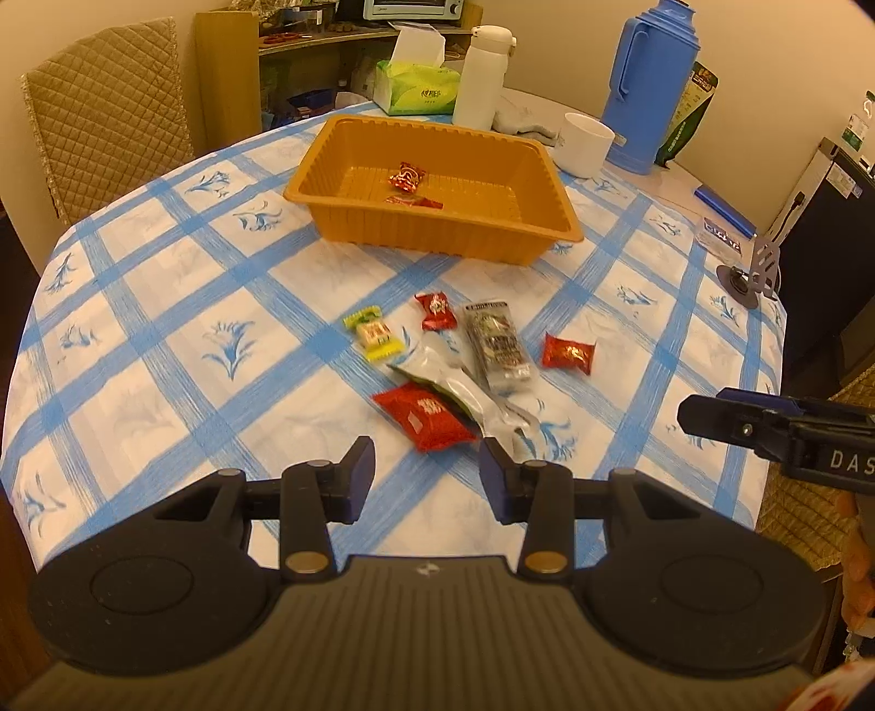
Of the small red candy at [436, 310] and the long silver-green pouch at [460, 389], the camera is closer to the long silver-green pouch.
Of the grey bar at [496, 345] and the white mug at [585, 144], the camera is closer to the grey bar.
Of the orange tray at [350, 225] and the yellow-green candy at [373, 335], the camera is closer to the yellow-green candy.
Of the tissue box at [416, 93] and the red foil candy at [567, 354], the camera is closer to the red foil candy.
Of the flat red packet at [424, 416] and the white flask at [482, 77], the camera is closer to the flat red packet.
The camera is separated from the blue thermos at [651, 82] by 51 cm.
